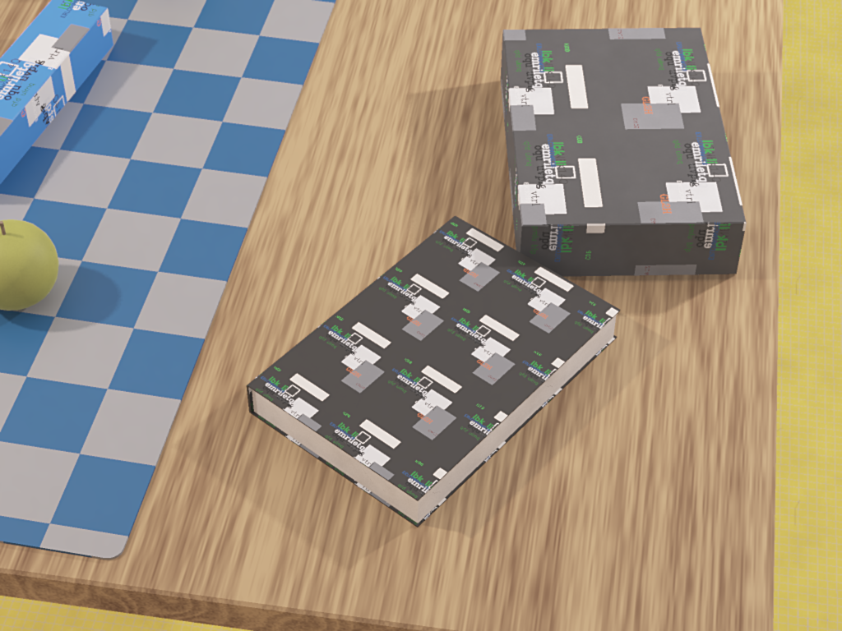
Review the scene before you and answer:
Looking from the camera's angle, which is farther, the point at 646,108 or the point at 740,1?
the point at 740,1

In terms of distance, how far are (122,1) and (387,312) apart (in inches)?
16.95

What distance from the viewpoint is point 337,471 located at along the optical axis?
1.017 m

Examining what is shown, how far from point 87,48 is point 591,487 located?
53.3 cm

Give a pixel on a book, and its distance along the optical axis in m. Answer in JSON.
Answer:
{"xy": [433, 367], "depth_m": 1.042}

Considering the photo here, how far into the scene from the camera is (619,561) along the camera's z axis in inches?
38.32

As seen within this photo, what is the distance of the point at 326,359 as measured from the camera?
3.433ft

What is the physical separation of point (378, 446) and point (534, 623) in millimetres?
141

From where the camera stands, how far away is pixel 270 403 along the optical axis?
102.8cm

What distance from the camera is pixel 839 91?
2300 mm

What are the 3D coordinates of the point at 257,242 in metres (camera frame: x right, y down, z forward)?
(-0.112, -0.050, 1.157)

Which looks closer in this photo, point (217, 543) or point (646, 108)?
point (217, 543)

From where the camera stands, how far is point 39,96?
121.6cm

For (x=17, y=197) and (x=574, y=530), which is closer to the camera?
(x=574, y=530)

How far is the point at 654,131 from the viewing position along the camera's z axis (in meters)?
1.167

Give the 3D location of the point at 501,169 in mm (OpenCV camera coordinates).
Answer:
(58, -105, 1211)

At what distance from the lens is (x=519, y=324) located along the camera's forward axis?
106.8 cm

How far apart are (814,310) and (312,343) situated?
109.6 cm
